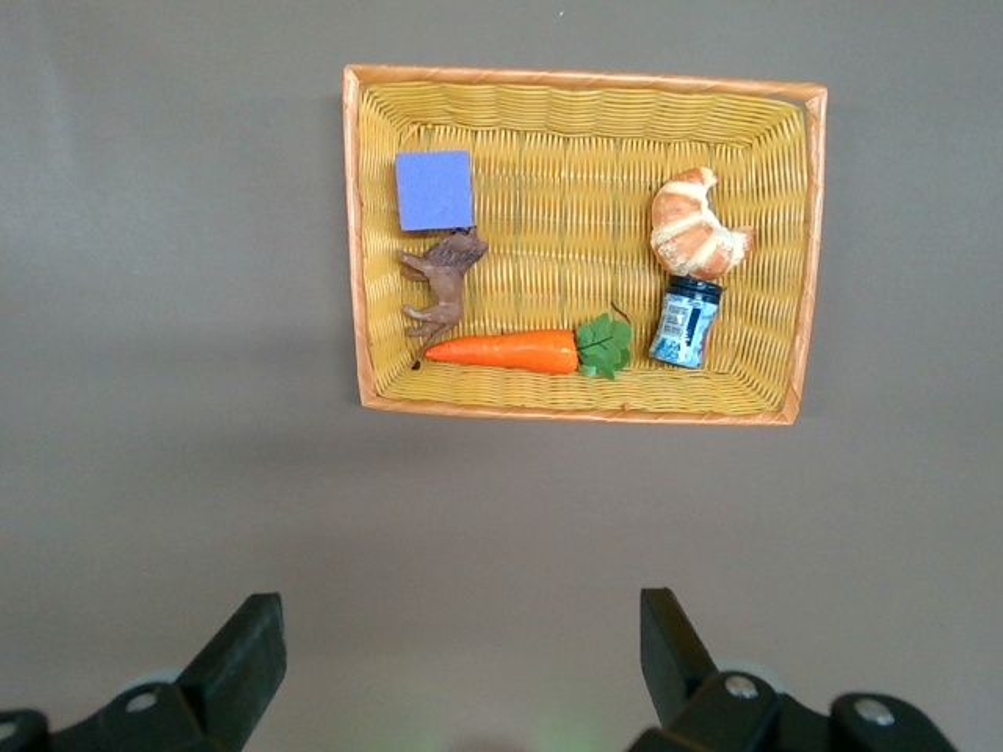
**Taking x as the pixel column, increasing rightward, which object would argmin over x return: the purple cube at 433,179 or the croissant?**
the purple cube

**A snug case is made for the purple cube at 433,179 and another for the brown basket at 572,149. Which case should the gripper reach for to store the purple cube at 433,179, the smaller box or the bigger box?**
the smaller box

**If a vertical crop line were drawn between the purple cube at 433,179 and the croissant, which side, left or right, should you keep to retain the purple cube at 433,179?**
left

